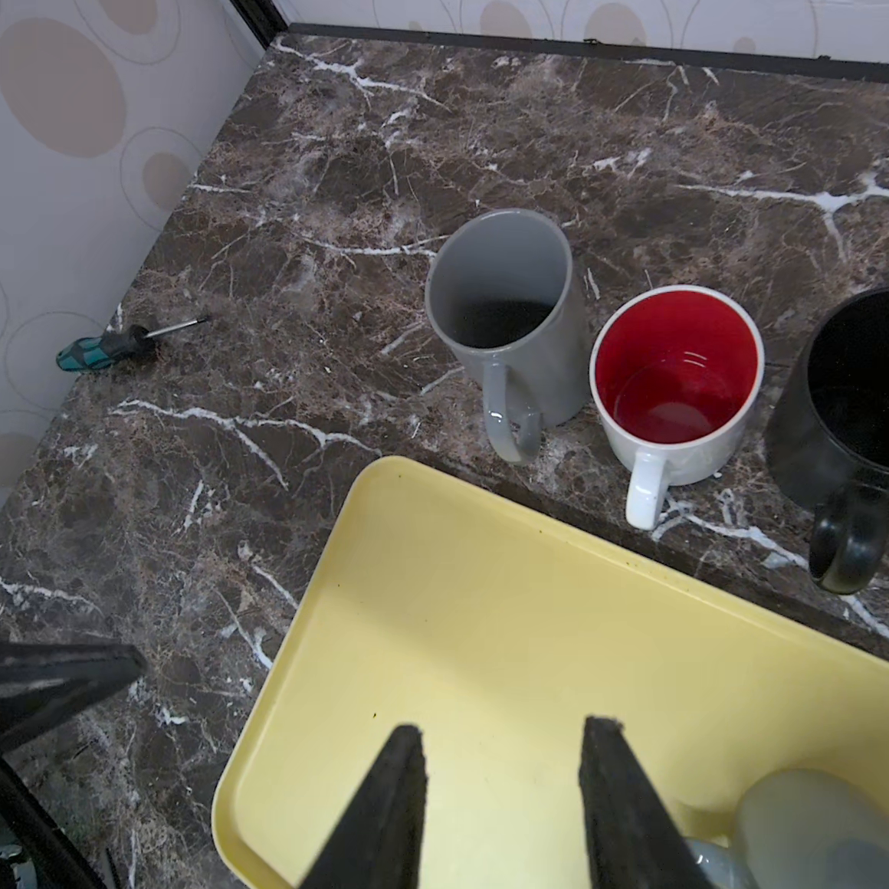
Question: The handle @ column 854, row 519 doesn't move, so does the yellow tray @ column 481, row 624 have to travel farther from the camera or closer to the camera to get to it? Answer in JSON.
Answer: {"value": "closer"}

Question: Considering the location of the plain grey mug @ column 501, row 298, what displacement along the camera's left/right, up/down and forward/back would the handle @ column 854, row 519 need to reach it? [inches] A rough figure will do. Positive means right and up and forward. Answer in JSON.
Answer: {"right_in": -6, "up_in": 5, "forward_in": 4}

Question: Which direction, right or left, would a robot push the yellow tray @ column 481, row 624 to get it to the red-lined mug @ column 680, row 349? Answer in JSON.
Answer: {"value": "right"}

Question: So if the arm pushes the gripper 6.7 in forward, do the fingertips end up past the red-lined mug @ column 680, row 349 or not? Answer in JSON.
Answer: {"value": false}

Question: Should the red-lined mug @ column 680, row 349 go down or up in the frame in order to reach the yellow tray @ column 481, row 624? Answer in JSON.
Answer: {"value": "down"}

